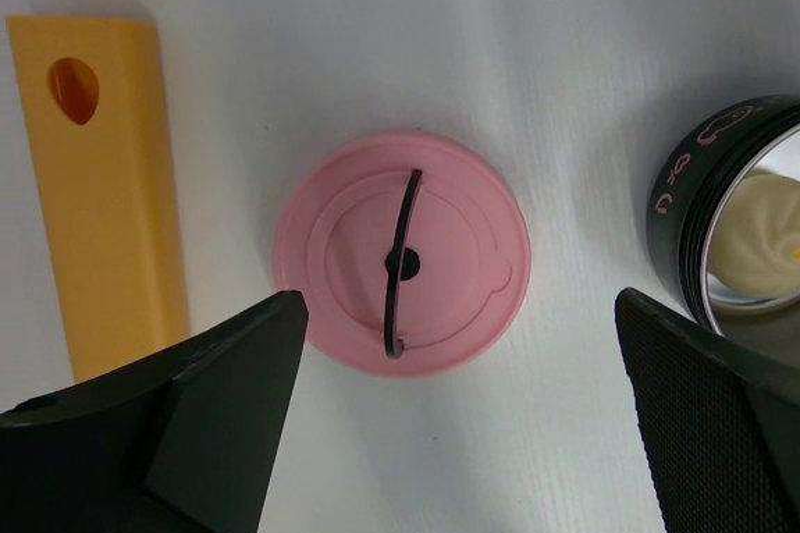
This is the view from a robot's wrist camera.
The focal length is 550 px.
<question>If this image had been mistakenly mirrored left-to-right, on which side of the pink lid would the pale round ball appear, left or right? Return JSON.</question>
<answer>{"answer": "left"}</answer>
<question>Suppose the image is cut in two down the middle and only the right piece is saved. Is the pale round ball in the saved piece? Return JSON.</question>
<answer>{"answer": "yes"}</answer>
<question>Which way would a fan aimed from the pink lid at the flat orange bar push the air, left or right as seen by the camera? Return JSON.</question>
<answer>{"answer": "left"}</answer>
<question>Which way should I slide the crop box to centre the flat orange bar, right or left? Return JSON.</question>
<answer>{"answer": "left"}</answer>
